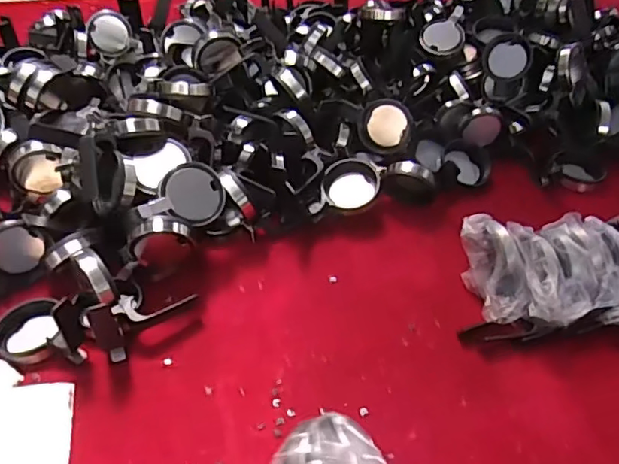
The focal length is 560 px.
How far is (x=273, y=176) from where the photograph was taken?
68.6cm

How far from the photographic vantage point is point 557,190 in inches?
30.84

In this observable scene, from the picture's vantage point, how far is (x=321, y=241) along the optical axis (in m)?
0.693

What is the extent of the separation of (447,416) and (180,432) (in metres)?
0.246

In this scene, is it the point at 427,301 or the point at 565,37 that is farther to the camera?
the point at 565,37

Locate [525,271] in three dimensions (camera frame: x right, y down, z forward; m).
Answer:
(0.224, 0.041, 0.579)

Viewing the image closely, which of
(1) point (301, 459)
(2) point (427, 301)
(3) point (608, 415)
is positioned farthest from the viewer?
(2) point (427, 301)

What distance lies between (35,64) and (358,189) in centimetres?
47.2

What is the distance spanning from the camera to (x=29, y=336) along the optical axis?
1.963 ft

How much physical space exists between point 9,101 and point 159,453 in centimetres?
52.7

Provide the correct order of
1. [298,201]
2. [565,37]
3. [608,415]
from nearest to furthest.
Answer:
[608,415] → [298,201] → [565,37]

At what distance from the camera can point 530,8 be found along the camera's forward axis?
924 mm

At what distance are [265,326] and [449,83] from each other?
1.649 feet

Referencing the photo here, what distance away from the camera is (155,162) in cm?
63.4

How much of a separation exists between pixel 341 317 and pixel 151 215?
0.751 feet

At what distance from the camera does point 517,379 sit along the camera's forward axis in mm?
547

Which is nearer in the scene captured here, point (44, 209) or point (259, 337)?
point (259, 337)

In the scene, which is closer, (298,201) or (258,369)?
(258,369)

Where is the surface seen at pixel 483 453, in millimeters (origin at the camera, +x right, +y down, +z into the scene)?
(154, 196, 493)

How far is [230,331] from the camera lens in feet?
1.956

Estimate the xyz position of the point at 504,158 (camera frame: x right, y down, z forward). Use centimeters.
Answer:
(28.1, -10.6, 80.5)

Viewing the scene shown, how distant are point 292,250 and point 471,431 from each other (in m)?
0.288

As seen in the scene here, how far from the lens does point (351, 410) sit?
1.733 ft
